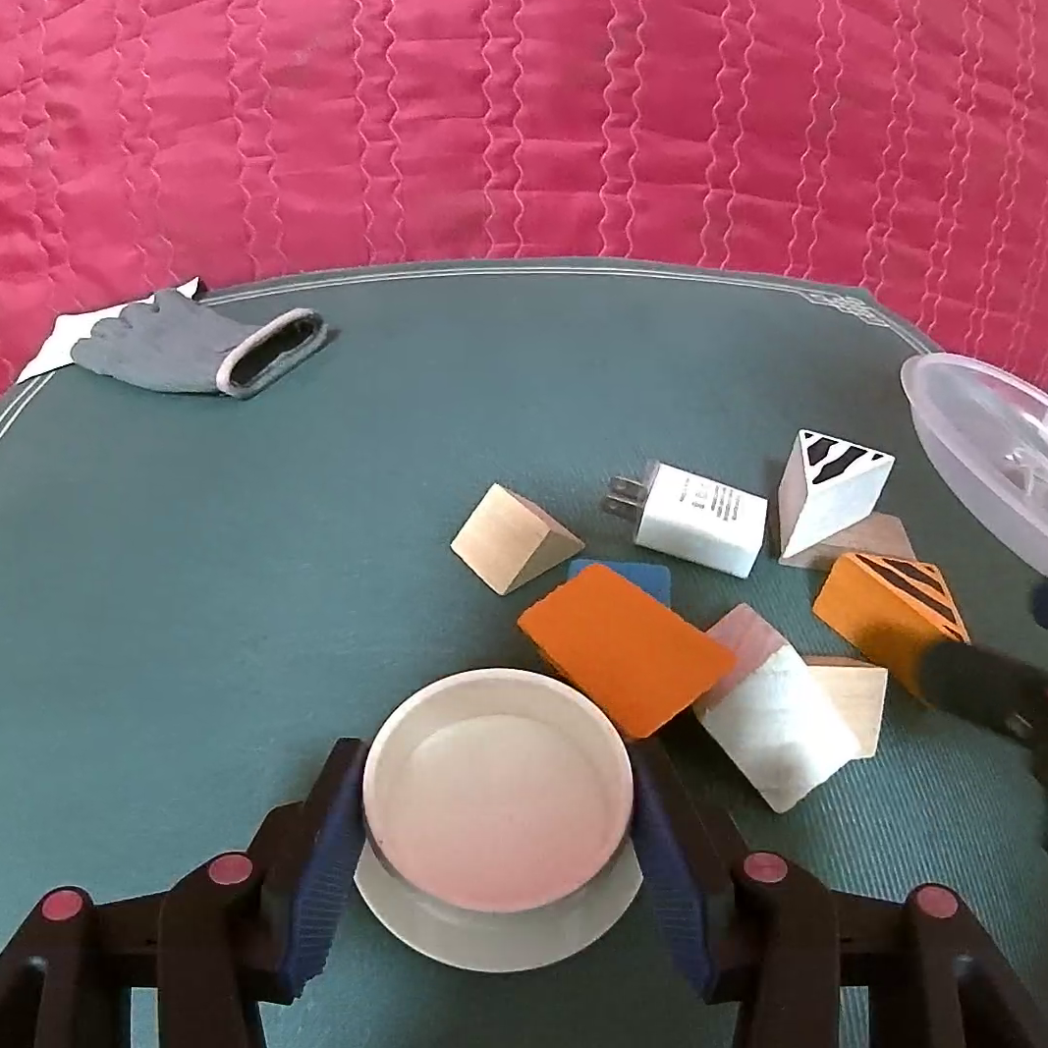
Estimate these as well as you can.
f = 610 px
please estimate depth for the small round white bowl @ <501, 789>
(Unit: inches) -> 4.3 in.
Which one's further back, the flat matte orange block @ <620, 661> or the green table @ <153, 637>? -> The green table.
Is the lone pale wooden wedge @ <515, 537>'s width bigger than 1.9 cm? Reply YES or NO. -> YES.
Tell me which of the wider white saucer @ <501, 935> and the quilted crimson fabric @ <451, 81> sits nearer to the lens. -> The wider white saucer.
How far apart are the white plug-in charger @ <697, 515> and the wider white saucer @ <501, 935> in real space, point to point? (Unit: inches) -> 5.8 in.
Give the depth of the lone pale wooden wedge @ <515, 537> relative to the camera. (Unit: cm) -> 19.6 cm.
